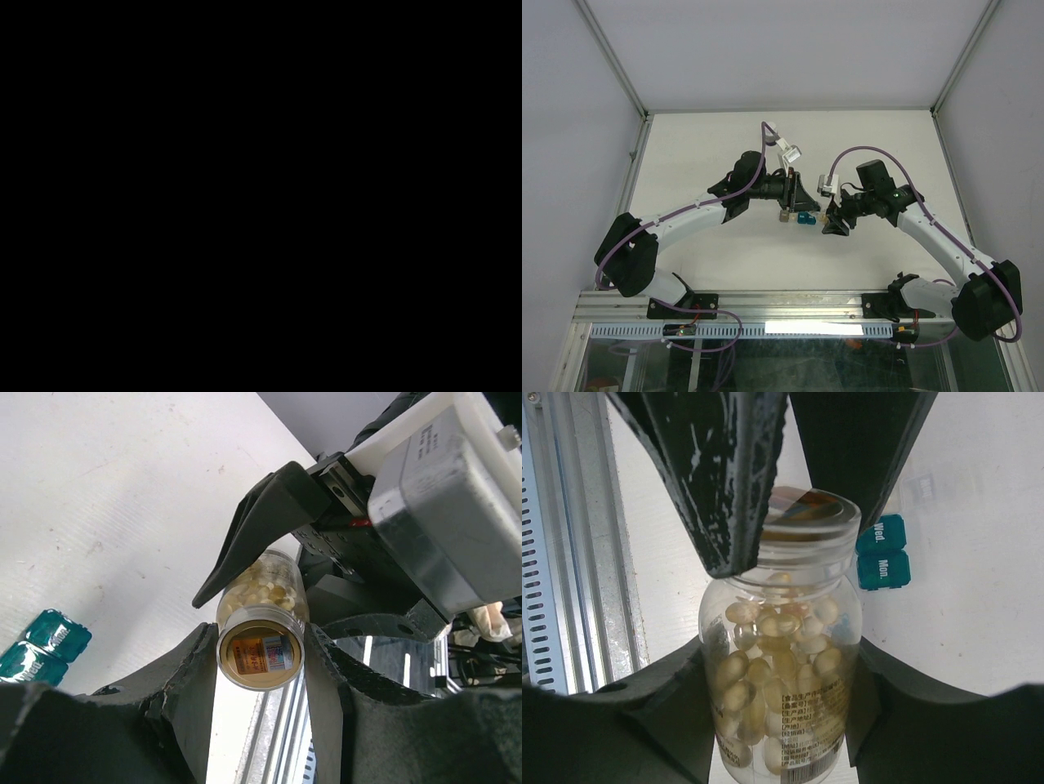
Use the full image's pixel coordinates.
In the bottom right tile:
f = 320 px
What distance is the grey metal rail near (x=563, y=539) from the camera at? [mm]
Roughly 313 mm from the viewpoint.
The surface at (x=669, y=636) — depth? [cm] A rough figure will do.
29 cm, roughly.
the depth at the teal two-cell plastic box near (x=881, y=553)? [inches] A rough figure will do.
The camera is 10 in from the teal two-cell plastic box near (x=881, y=553).
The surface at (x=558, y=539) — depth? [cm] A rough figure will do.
It's roughly 31 cm from the lens.
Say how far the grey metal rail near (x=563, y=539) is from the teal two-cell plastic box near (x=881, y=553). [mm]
About 305 mm.
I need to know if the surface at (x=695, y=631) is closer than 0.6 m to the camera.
yes
